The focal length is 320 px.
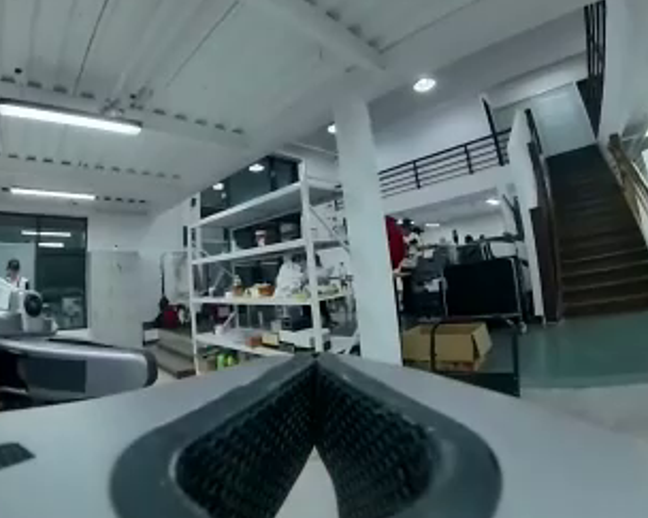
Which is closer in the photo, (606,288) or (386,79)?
(386,79)

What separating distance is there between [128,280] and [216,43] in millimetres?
5135

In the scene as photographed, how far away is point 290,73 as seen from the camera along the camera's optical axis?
97.84 inches

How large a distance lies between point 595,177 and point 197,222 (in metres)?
6.575

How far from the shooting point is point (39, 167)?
3.440 m

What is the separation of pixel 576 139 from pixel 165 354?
10199 millimetres

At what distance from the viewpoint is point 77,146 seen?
3237 millimetres

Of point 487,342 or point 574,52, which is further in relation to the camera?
point 574,52

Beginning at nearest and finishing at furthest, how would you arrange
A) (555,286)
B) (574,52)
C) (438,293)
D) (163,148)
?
(555,286)
(163,148)
(438,293)
(574,52)

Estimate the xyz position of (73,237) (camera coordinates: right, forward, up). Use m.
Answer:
(-4.712, 5.142, 0.230)

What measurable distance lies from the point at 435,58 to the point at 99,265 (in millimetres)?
6177

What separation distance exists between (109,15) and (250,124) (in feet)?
6.601

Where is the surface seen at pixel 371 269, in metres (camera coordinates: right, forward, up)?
(0.376, 2.536, -0.089)

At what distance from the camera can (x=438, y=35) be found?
196.0 centimetres

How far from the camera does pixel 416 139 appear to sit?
8530 millimetres

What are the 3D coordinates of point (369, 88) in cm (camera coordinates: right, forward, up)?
(40.2, 245.6, 143.7)

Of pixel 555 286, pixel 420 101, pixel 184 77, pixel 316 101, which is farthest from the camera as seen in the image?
pixel 420 101

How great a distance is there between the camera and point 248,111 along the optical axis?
3.087 meters

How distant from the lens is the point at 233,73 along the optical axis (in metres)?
2.362

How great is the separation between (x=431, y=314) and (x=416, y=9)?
380.5 centimetres

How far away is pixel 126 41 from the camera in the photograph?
1731 millimetres

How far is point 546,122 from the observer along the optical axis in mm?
7136

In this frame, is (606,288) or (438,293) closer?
(606,288)
